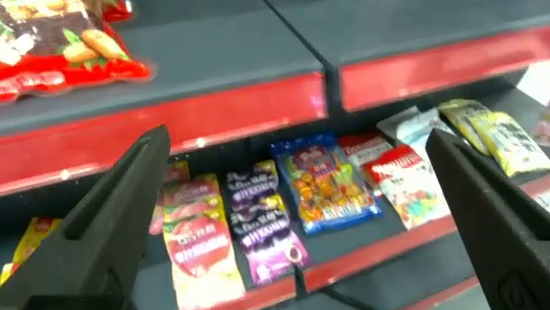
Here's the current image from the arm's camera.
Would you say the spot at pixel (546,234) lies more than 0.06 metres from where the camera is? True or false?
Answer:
True
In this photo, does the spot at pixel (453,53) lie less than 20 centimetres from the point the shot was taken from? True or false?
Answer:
False
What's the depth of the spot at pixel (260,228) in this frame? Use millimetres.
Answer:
The spot at pixel (260,228) sits about 628 millimetres away.
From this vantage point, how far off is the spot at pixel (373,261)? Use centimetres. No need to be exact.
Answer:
Its depth is about 65 centimetres.
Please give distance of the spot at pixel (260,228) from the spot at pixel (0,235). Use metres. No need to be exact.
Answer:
They're about 0.48 metres apart.
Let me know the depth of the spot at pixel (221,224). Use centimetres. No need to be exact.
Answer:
It's 61 centimetres away.
